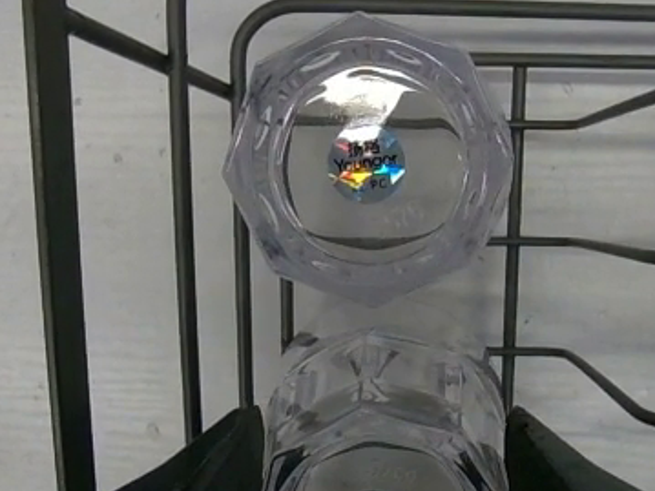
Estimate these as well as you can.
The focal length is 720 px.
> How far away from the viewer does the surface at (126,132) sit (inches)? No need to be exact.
9 inches.
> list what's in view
Two clear cups, a dark wire rack, and black gripper fingers over a white surface.
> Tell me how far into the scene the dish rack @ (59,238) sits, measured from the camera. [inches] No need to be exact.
4 inches.
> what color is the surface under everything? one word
White
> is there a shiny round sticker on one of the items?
Yes, there's a shiny round sticker on the upper one.
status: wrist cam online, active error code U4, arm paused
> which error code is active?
Error code U4
